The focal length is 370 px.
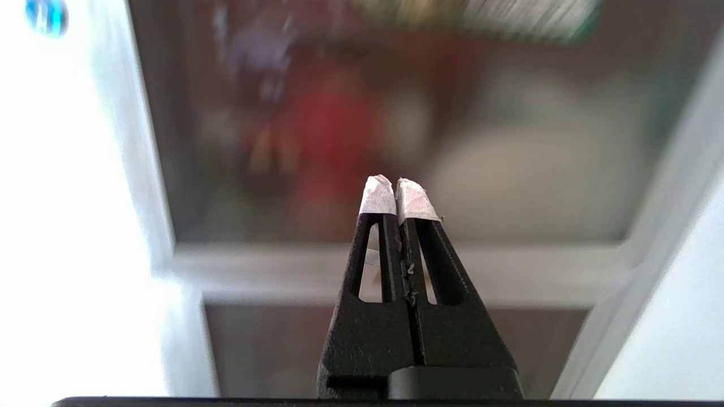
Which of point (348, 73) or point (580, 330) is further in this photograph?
point (580, 330)

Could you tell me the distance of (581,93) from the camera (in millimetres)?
401

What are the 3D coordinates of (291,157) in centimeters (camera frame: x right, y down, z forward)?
(-8.4, -5.4, 42.1)

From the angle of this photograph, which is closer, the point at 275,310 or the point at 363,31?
the point at 363,31

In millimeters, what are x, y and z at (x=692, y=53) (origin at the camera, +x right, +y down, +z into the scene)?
(335, -154, 371)

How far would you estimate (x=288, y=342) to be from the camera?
0.52 metres

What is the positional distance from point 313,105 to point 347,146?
5.8 cm

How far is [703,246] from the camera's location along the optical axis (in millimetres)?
415

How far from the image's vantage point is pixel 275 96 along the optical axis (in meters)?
0.39

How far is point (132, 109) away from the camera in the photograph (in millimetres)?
373

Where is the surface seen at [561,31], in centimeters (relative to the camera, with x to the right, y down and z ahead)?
(19.9, -17.5, 36.6)

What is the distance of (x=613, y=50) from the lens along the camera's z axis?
0.38m

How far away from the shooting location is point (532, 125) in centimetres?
41.9

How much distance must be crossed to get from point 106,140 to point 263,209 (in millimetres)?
177

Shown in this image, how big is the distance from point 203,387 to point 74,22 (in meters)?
0.51

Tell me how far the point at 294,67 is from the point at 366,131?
10.2 cm

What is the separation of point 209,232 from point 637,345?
599 millimetres

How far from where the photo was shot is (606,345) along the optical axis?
0.53 m

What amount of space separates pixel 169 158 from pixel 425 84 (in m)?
0.30

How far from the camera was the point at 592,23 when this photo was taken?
36.2 cm
